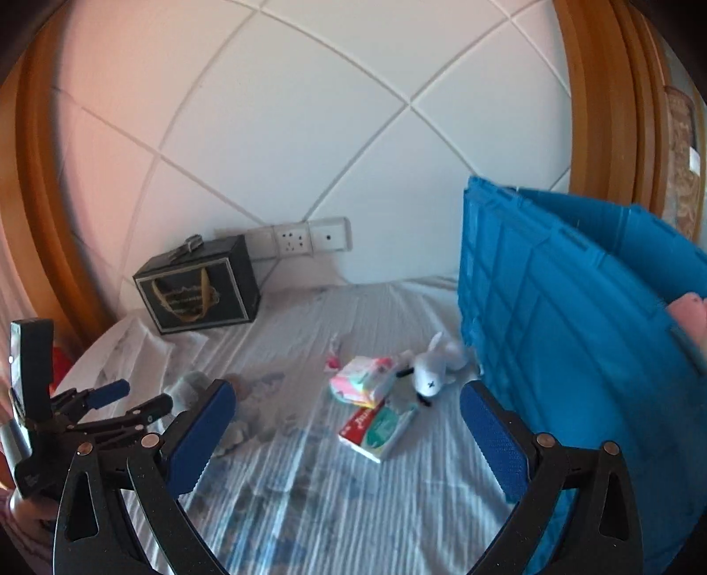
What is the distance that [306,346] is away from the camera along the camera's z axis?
501 millimetres

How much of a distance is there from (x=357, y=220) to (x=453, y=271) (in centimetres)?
27.5

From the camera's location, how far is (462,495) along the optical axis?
0.811 feet

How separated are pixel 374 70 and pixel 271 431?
2.201 ft

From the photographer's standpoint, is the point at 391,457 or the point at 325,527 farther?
the point at 391,457

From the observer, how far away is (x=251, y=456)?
1.048 feet

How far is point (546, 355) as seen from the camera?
155 millimetres

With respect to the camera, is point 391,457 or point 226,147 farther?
point 226,147

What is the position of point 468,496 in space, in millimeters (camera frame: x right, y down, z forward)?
(145, 236, 244)

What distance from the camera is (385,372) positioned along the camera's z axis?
35.5 centimetres

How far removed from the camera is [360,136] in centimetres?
47.9

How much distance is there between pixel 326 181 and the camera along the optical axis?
532 millimetres

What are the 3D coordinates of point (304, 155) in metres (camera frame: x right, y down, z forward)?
(-0.090, -0.299, 0.498)

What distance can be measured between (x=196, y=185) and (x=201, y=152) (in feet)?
0.259

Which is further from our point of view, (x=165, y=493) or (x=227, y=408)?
(x=227, y=408)

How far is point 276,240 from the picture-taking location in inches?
23.37

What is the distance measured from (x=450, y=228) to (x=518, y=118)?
13.28 inches
